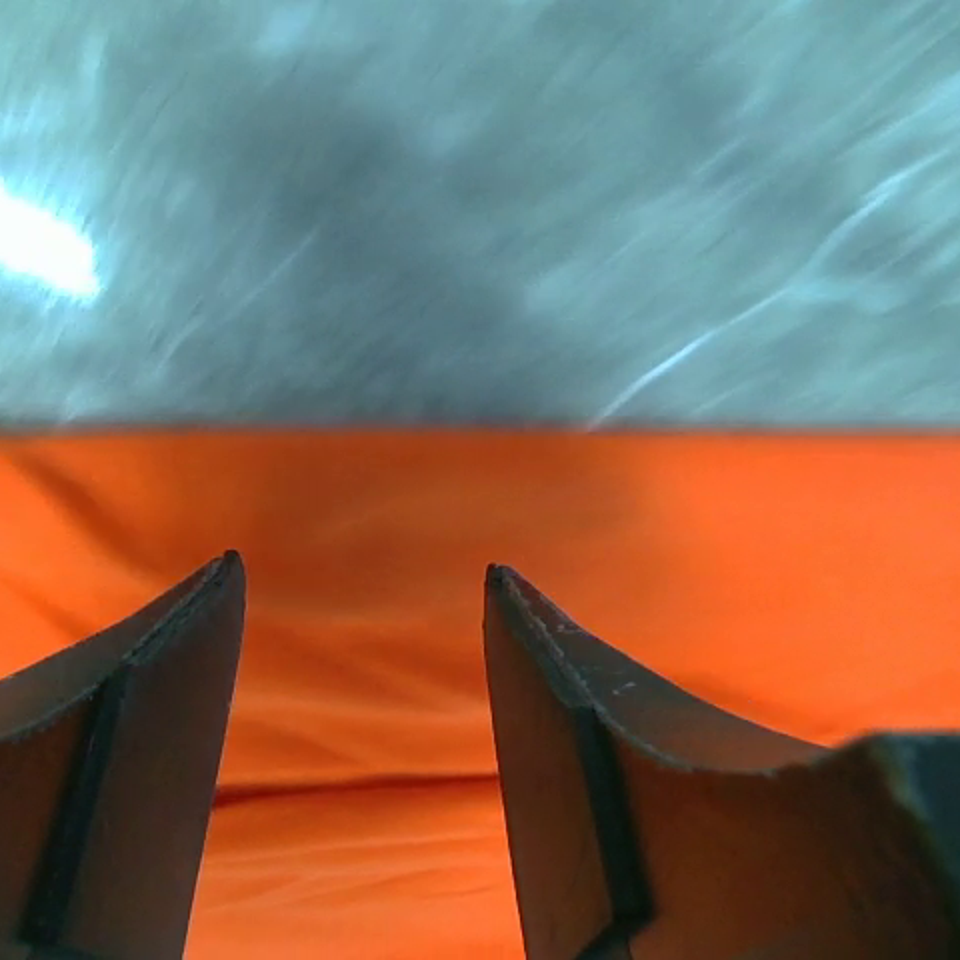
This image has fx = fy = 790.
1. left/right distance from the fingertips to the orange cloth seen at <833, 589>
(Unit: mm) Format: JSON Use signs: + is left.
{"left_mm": -124}
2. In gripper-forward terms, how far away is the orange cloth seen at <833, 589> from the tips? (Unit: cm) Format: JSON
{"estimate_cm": 3.2}
